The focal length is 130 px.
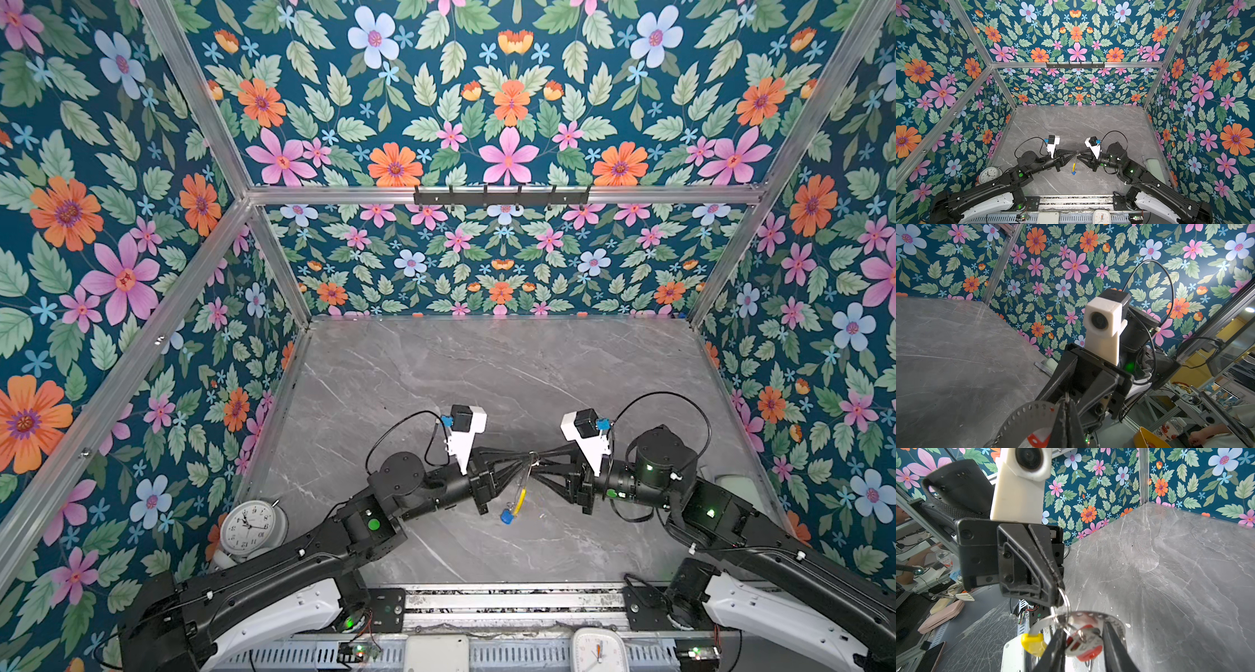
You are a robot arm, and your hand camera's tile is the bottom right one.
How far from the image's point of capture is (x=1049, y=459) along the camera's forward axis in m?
0.107

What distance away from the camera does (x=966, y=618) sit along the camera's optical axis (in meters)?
0.542

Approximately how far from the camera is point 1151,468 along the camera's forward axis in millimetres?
698

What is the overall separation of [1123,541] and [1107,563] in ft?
0.467

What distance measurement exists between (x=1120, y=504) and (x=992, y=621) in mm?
859

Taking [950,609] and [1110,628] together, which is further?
[950,609]

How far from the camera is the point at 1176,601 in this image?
33.5cm

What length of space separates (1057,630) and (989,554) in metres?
0.091

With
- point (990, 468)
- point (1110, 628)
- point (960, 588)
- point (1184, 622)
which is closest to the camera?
point (1110, 628)

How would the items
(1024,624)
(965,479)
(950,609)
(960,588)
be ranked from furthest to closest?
(960,588)
(950,609)
(1024,624)
(965,479)

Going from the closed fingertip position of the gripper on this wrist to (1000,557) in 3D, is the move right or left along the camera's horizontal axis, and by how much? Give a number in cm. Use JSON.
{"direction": "left", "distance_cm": 7.3}

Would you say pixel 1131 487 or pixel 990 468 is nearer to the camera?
pixel 990 468

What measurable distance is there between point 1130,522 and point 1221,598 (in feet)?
1.511

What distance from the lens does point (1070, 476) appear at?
0.624 meters

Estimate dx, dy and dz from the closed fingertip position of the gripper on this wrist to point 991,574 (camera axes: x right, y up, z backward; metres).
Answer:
(-0.091, 0.033, -0.030)

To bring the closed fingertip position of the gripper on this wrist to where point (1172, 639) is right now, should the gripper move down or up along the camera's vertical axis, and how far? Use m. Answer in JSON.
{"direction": "down", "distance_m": 0.126}

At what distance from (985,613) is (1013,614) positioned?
16.0 cm

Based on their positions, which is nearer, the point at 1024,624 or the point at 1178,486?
the point at 1024,624

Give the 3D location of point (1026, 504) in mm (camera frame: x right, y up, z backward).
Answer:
(-60, 50, -130)

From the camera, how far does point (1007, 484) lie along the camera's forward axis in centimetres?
11.2

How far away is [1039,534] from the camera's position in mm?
115

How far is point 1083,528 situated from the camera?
78.0cm

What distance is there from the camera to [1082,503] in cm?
70.5

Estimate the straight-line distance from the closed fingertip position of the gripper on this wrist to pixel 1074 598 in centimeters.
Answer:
36.2

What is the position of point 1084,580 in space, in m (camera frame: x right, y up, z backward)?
(0.000, -0.089, -0.491)

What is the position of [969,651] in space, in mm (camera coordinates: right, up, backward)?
(-385, -300, -422)

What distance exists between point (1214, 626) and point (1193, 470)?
0.568 metres
